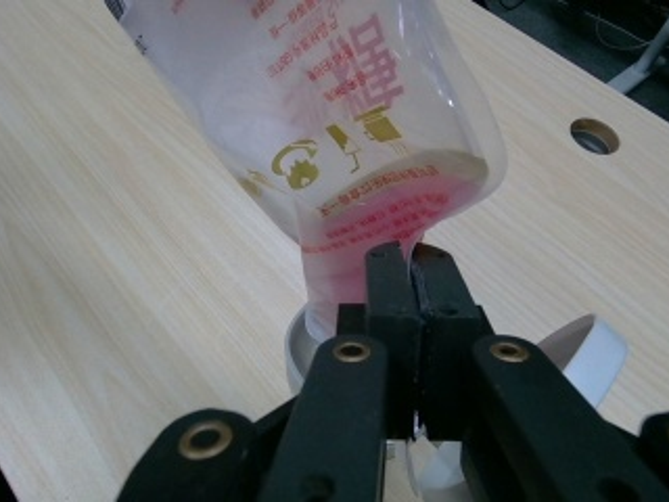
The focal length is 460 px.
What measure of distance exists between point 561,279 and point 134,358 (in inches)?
12.12

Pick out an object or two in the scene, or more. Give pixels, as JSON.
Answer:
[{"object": "clear plastic pouch", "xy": [341, 116]}]

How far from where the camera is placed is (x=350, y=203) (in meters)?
0.128

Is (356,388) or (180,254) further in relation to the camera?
(180,254)

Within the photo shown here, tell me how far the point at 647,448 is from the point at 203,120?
0.127 metres

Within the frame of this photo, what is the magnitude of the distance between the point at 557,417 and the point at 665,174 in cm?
45.8

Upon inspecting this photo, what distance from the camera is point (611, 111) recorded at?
1.462 ft

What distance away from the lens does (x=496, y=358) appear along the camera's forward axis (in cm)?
6.9

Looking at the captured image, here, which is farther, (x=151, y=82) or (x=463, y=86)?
(x=151, y=82)

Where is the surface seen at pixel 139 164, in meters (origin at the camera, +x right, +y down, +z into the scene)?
(-0.157, -0.070, 0.378)

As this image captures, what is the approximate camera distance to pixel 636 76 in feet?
4.586

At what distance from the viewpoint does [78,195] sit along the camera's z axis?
358mm

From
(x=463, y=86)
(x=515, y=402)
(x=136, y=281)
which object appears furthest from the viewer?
(x=136, y=281)

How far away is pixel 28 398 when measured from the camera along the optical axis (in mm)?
281

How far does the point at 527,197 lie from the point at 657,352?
0.154m

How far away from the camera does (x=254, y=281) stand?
1.074 feet

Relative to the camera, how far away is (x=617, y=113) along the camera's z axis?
1.459 ft

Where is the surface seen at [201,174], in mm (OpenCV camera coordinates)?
(-107, -62, 375)
